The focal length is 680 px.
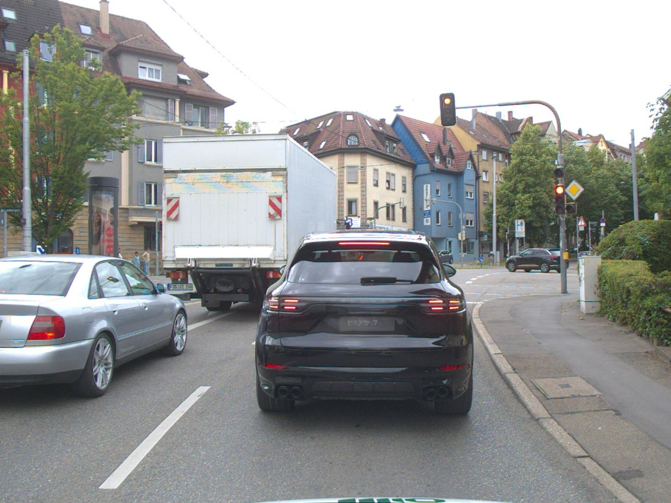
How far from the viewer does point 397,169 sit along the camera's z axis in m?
75.5

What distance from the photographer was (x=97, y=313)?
22.6 ft

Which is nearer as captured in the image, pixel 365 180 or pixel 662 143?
pixel 662 143

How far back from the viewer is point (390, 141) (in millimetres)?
74113

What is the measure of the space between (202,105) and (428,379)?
54.8 meters

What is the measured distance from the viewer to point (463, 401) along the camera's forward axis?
580cm

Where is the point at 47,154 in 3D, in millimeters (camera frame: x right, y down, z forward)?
(-12728, -4077, 30305)

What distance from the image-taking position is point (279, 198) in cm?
1316

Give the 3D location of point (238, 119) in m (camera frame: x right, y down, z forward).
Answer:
(-7.66, -9.95, 53.82)

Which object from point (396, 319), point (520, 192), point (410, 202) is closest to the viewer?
point (396, 319)

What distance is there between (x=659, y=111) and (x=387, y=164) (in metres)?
57.8

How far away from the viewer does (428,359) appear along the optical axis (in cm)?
553

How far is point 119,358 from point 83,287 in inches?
33.4

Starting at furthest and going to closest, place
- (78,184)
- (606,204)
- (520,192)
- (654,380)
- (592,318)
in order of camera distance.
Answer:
1. (606,204)
2. (520,192)
3. (78,184)
4. (592,318)
5. (654,380)

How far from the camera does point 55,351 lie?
6.16 metres

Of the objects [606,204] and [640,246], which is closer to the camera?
[640,246]

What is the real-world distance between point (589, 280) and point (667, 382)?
6211mm

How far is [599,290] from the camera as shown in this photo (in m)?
12.8

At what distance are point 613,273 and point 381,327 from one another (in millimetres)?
6705

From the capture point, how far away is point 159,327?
851cm

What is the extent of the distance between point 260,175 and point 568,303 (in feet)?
24.2

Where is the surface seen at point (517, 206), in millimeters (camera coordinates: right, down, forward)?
(17013, -4038, 62881)
